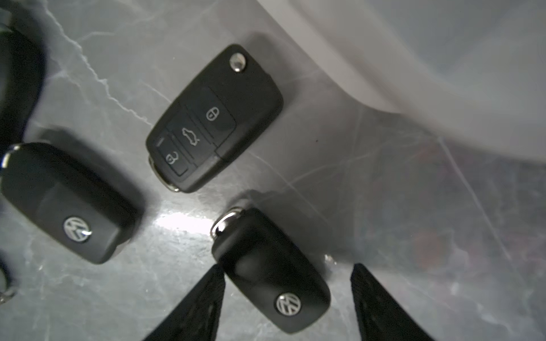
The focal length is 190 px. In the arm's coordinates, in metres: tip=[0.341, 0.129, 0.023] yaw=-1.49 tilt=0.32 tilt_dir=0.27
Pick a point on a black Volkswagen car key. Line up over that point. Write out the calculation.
Black Volkswagen car key: pixel (266, 265)
Where the gripper would land: (281, 275)
Error right in the picture ≈ -0.006 m
Error up in the picture ≈ 0.009 m
Picture right, in the arm's axes = (cos(yaw), sin(yaw)) = (cos(-1.49), sin(-1.49)) = (0.081, -0.997)
Picture up, in the arm's axes = (-sin(yaw), cos(yaw)) = (0.997, 0.081)
Move = error right × picture right + error up × picture up = -0.006 × (0.081, -0.997) + 0.009 × (0.997, 0.081) = (0.008, 0.007) m
Goal = tip + move = (0.341, 0.129) + (0.008, 0.007) = (0.349, 0.136) m
Distance to move = √(0.008² + 0.007²) = 0.011 m
Lined up before moving (within 0.02 m)? 0.011 < 0.02, so yes
